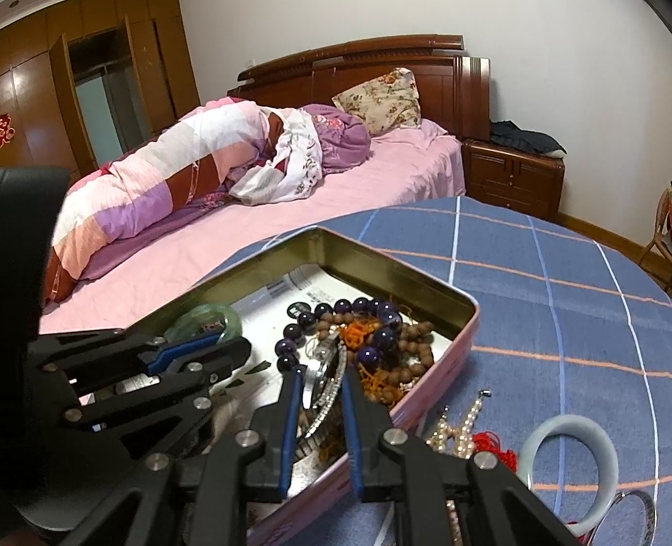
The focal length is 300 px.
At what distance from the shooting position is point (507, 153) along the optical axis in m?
1.189

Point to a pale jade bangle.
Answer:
[569,464]

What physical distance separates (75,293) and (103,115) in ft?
10.277

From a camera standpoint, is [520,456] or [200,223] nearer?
[520,456]

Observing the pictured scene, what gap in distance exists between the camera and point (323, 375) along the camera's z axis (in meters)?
0.117

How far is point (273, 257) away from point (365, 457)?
17.7 cm

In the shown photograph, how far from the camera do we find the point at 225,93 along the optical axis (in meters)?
2.356

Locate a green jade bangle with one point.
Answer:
(203,319)

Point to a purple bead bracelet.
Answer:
[302,323]

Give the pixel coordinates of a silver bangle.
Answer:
(637, 532)

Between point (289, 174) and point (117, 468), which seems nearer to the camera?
point (117, 468)

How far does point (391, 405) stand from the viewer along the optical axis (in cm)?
13.5

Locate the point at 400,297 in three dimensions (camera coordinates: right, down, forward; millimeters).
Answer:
(44, 16, 202)

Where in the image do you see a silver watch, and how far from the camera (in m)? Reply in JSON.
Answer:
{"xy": [322, 391], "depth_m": 0.113}

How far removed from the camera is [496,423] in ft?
0.447

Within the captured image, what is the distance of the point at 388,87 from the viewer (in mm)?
1347

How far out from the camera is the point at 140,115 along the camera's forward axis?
2.123m

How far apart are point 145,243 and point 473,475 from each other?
0.902 metres

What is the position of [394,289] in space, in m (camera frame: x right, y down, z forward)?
(0.041, 0.011, 0.203)

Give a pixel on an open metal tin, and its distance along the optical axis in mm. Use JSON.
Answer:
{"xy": [424, 285], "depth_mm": 180}

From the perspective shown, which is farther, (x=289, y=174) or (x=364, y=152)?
(x=364, y=152)

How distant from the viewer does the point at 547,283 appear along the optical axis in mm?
215

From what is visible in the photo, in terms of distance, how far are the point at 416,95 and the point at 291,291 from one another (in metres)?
1.560
